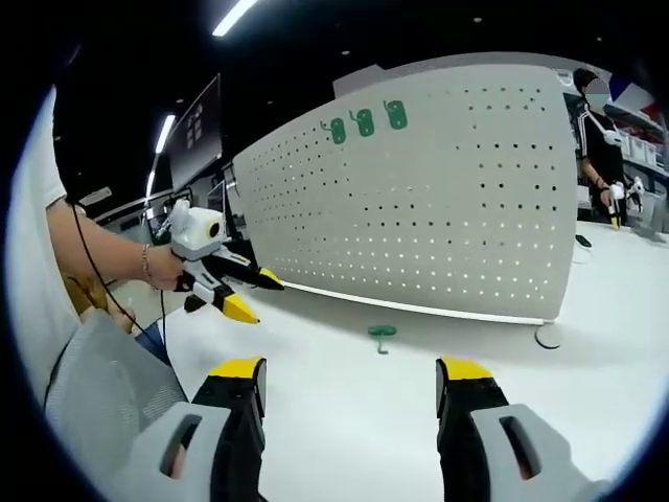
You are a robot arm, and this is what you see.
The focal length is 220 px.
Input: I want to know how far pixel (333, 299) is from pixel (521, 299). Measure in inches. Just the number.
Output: 14.0
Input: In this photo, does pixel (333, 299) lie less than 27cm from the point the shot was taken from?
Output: no
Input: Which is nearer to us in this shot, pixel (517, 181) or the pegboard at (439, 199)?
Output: pixel (517, 181)
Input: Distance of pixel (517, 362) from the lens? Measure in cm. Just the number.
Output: 19.7
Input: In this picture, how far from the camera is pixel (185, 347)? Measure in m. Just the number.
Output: 0.338
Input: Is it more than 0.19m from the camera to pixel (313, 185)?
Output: yes
